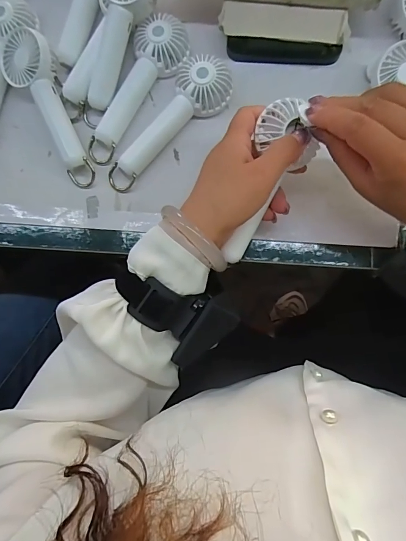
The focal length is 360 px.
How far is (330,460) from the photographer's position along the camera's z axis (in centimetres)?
19.7

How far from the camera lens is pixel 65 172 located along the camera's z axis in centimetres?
37.8

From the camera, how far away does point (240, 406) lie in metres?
0.228

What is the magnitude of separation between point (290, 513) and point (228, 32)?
1.285 feet

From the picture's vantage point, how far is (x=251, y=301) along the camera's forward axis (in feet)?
3.499

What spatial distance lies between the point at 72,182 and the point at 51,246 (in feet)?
0.236

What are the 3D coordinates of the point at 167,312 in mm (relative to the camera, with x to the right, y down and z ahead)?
(-28, 33, 280)

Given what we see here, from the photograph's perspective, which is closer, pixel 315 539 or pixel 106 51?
pixel 315 539

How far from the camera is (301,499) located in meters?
0.185

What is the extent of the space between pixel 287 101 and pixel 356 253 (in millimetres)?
160

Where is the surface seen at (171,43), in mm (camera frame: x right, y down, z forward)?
(-31, -229, 355)

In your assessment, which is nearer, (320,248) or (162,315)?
(162,315)

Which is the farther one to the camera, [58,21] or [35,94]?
[58,21]

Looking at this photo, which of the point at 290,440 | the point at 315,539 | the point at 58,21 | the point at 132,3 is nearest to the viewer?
the point at 315,539

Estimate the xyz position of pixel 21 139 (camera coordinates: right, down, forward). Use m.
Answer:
(-0.196, -0.142, 0.383)

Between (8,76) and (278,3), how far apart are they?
0.282 meters

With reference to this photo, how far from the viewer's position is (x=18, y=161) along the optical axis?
1.258 feet

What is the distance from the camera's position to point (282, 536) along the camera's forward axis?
169 millimetres

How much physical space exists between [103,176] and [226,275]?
28.74 inches

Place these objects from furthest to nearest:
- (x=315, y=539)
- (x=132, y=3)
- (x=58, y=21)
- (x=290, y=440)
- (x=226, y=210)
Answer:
1. (x=58, y=21)
2. (x=132, y=3)
3. (x=226, y=210)
4. (x=290, y=440)
5. (x=315, y=539)

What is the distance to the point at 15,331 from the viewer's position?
0.635 m

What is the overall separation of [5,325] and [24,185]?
13.22 inches

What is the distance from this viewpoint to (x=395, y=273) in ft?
1.035
